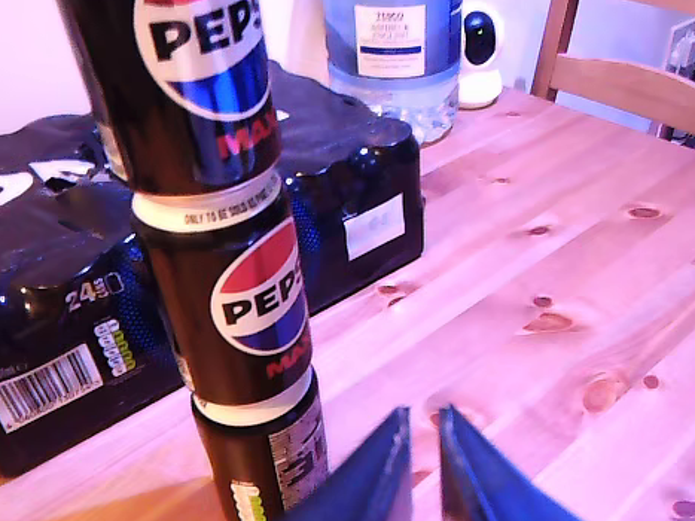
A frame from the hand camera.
Input: Between the spot at pixel column 442, row 69 and the spot at pixel column 110, row 104, which is further from where the shot was taken?
Output: the spot at pixel column 442, row 69
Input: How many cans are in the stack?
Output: There are three cans in the stack.
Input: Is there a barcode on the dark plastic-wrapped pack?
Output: Yes, there is a barcode on the side of the pack.
Input: What is the true 3D distance from the black multipack at column 36, row 288 to the spot at pixel column 383, row 448? A rough figure will do.
Output: 36 centimetres
Input: If you measured from the camera, would the wooden tabletop at column 615, row 302 or the black multipack at column 36, row 288 be closer?
Output: the black multipack
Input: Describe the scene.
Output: A stack of dark Pepsi Max cans stands on a pale wooden table in front of a black plastic-wrapped multipack. Behind them are a large clear water bottle and a small white device with a dark face, with part of a wooden chair at the upper right. The tips of a blue gripper show at the bottom edge.
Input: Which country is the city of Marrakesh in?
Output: Marrakesh is in Morocco.
Input: Depth reading at the spot at pixel column 125, row 390? A rough figure will do.
Output: 47 centimetres
